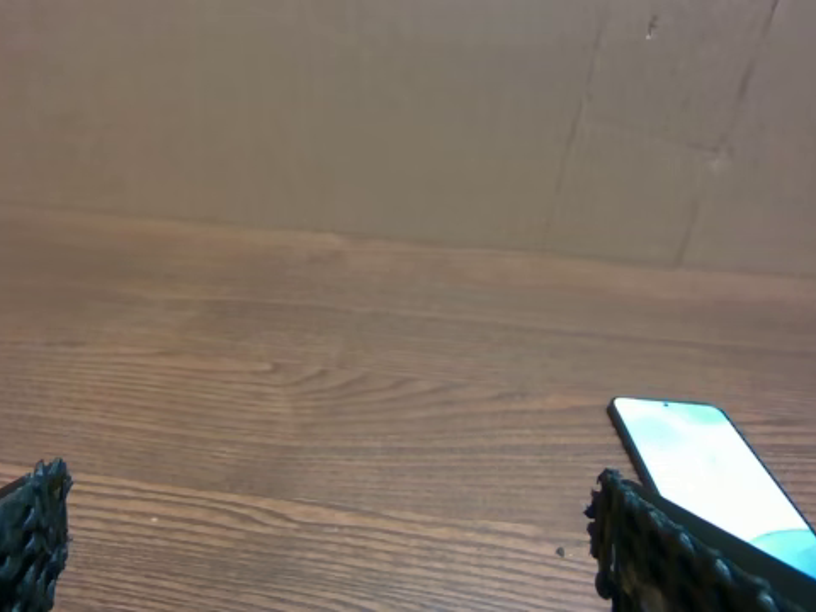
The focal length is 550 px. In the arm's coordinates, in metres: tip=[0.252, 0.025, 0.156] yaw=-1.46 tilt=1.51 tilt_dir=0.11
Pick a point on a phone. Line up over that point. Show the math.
Phone: pixel (699, 466)
Going straight down, the gripper lands: below the image
Error right in the image ≈ 0.228 m
Error up in the image ≈ 0.173 m
Image right, in the arm's axes = (cos(yaw), sin(yaw)) = (cos(-1.46), sin(-1.46)) = (0.111, -0.994)
Image up, in the arm's axes = (-sin(yaw), cos(yaw)) = (0.994, 0.111)
Move = error right × image right + error up × image up = 0.228 × (0.111, -0.994) + 0.173 × (0.994, 0.111) = (0.197, -0.207) m
Target = tip + move = (0.252, 0.025) + (0.197, -0.207) = (0.449, -0.182) m
Length of the move = √(0.197² + (-0.207)²) = 0.286 m
Lined up before moving (within 0.02 m)? 0.286 ≥ 0.02, so no
